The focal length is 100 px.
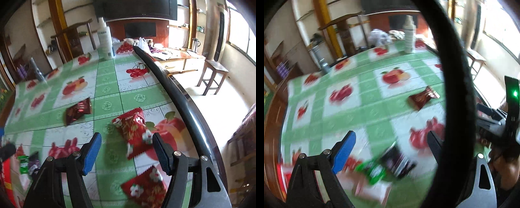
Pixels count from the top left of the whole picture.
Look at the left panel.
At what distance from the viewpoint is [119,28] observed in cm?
105.6

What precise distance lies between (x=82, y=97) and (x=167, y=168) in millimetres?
225

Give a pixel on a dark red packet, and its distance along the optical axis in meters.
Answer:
(78, 111), 0.172 meters

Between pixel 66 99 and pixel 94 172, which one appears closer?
pixel 94 172

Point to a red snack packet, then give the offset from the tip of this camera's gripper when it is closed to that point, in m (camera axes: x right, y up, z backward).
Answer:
[134,129], offset (0.010, 0.007, -0.003)

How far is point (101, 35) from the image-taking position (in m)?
0.265

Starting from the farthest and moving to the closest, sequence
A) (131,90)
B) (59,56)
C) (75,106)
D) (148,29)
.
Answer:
(148,29), (59,56), (131,90), (75,106)

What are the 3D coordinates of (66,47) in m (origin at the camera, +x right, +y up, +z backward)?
(-0.799, 0.810, -0.948)

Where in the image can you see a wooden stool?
(212, 75)

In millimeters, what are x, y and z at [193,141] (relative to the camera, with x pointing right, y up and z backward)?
(106, -53, -125)

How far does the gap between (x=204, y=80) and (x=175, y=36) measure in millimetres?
946

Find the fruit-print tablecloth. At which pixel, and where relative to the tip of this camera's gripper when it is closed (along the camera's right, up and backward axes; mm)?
(108, 89), offset (-43, 80, -99)

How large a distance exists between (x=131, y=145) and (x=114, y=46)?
406mm

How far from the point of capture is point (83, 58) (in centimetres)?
38.2

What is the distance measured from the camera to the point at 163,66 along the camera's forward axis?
11.02 inches

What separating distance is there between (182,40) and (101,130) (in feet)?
6.956

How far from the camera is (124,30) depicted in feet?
3.593

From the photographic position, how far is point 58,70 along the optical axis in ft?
1.273

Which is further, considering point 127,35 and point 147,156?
point 127,35

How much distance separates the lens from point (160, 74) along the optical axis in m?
0.230

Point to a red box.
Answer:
[8,176]

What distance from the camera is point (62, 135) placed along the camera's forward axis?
163mm

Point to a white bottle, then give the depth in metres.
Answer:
[105,41], 0.287 metres
